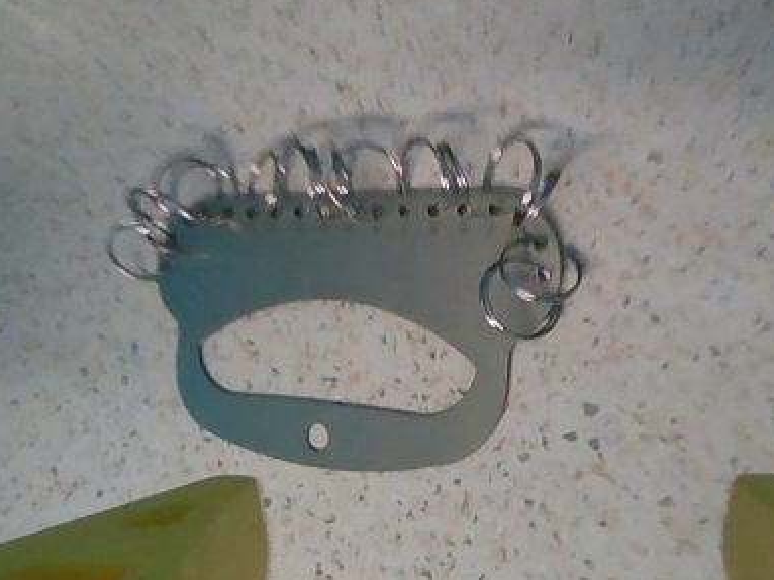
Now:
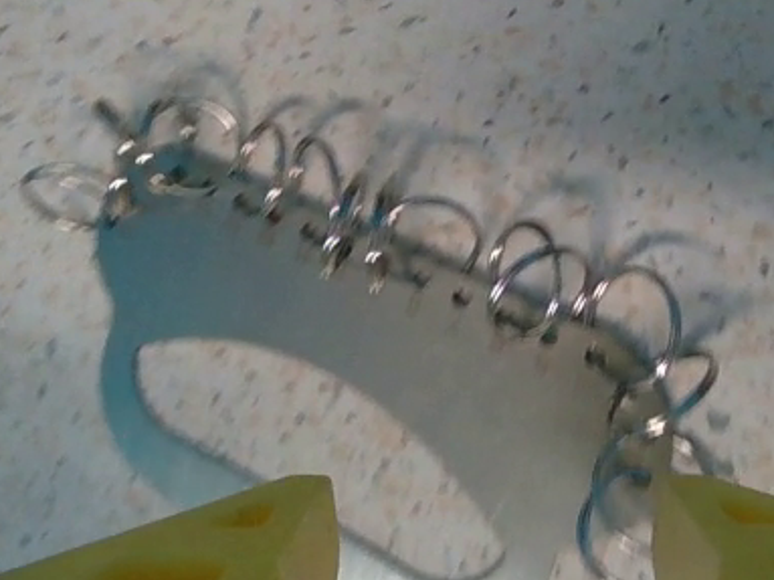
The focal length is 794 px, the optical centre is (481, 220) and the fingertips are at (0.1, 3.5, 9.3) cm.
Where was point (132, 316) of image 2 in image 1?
[191, 322]
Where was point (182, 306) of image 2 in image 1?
[224, 300]
